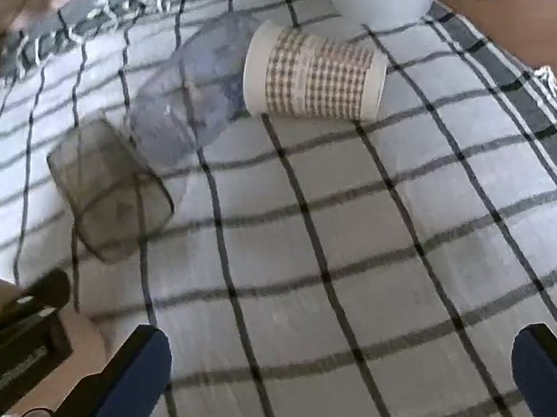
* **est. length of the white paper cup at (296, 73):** 9.7 cm
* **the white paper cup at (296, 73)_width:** 5.9 cm
